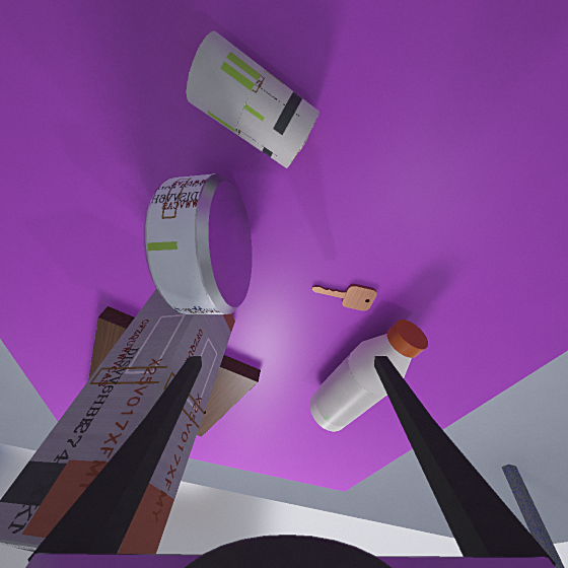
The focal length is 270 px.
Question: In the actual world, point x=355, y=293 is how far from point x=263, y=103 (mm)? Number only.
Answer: 158

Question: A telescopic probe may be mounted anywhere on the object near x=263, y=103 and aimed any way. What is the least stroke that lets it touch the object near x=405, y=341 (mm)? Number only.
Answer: 153

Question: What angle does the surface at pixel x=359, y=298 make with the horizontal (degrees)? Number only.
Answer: 0

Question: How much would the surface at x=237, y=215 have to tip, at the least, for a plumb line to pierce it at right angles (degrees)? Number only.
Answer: 90

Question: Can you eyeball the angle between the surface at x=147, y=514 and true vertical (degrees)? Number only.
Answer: 0

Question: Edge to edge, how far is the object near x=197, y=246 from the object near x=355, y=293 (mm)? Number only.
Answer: 59

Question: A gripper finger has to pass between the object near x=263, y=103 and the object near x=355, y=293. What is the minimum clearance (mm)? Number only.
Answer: 106

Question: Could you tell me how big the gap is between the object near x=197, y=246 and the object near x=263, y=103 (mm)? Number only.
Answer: 23

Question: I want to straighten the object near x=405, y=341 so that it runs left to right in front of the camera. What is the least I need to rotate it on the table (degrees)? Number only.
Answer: 69

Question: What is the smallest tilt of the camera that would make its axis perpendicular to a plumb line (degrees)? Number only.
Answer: 50

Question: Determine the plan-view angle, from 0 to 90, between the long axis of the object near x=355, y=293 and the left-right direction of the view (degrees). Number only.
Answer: 11

